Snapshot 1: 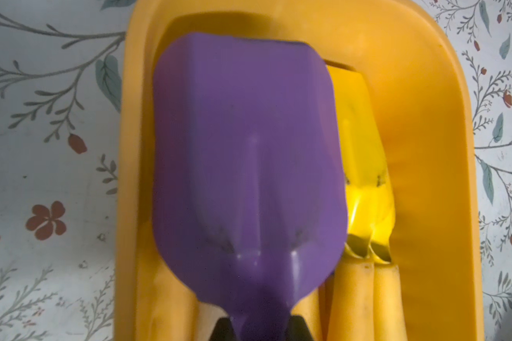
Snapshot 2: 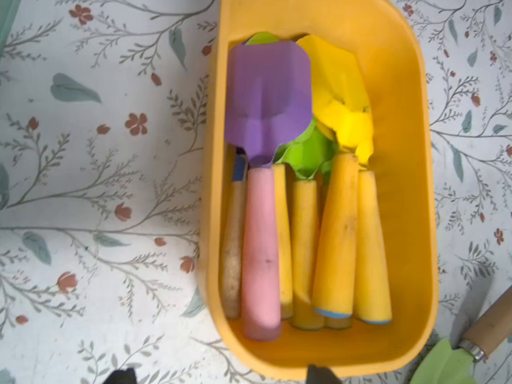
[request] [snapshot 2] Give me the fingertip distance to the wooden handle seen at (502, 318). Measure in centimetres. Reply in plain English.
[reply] approx 32.4 centimetres
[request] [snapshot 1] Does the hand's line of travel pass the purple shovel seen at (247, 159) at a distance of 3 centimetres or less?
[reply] No
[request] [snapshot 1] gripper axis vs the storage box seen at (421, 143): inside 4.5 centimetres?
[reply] No
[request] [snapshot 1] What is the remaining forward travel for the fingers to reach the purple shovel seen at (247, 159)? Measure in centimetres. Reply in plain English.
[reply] Roughly 1.6 centimetres ahead of the tips.
